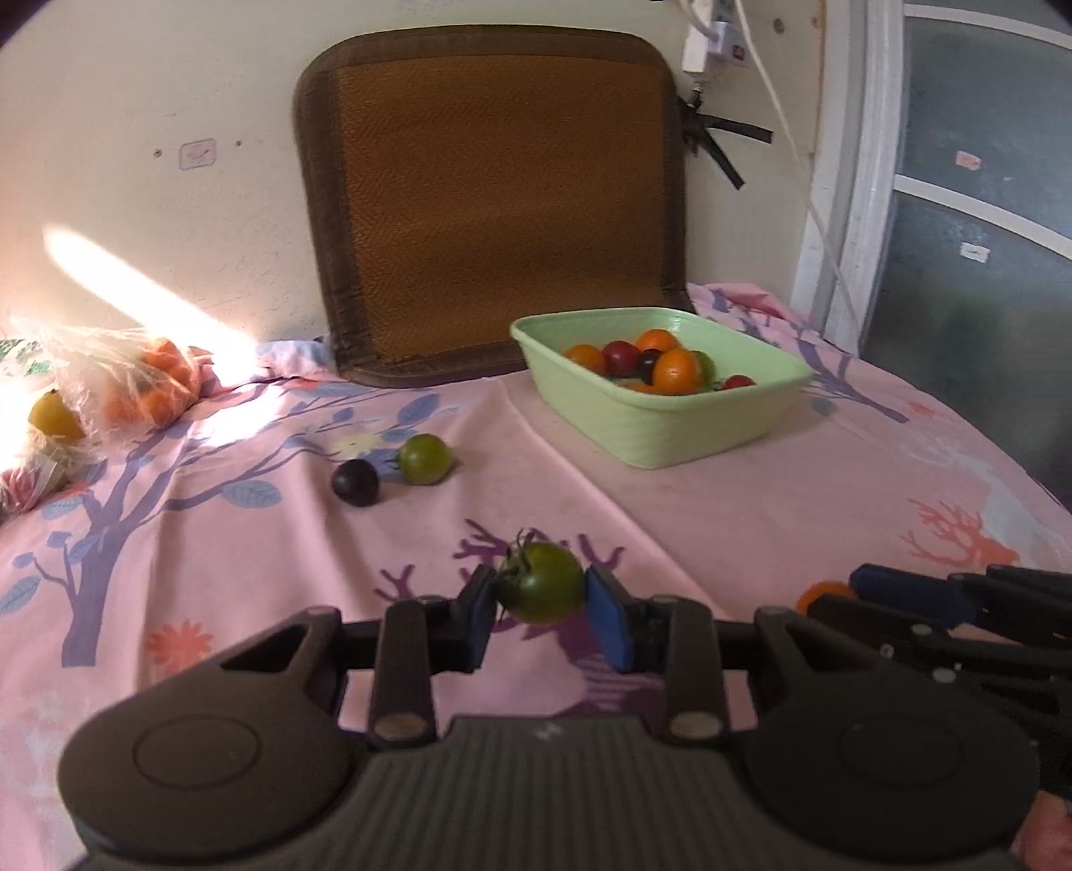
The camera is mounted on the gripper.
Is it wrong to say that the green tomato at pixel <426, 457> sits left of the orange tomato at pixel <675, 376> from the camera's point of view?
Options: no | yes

no

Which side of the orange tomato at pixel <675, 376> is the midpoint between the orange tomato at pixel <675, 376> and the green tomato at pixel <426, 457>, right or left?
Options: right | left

left

